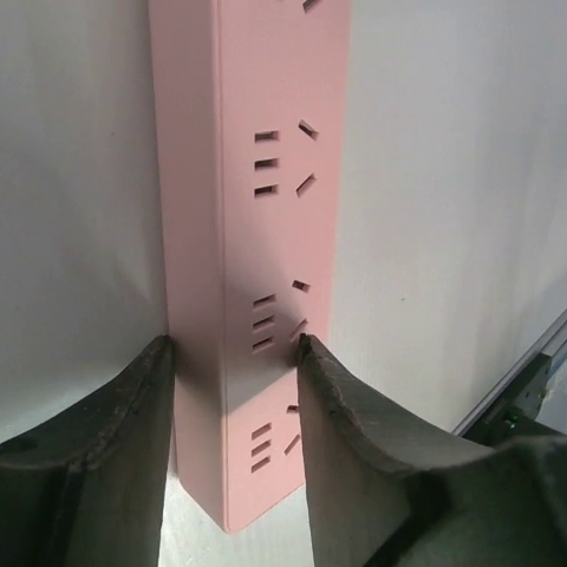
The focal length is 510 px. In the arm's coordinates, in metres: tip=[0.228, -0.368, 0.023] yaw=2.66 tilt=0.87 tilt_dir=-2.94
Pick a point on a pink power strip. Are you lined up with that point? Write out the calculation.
Pink power strip: pixel (247, 53)
Where the gripper would land if lowered straight down: (235, 346)
Offset right in the picture ≈ -0.008 m, ignoring height (the point only appears right of the landing spot because of the viewpoint)
Offset up in the picture ≈ 0.078 m
Picture right, in the arm's axes = (cos(yaw), sin(yaw)) = (cos(2.66), sin(2.66)) = (-0.886, 0.463)
Picture up, in the arm's axes = (-sin(yaw), cos(yaw)) = (-0.463, -0.886)
Move = offset right × picture right + offset up × picture up = -0.008 × (-0.886, 0.463) + 0.078 × (-0.463, -0.886) = (-0.029, -0.073) m
Target = tip + move = (0.228, -0.368) + (-0.029, -0.073) = (0.199, -0.441) m
Distance to move = √((-0.029)² + (-0.073)²) = 0.079 m
Lined up (within 0.02 m)? 0.079 ≥ 0.02, so no
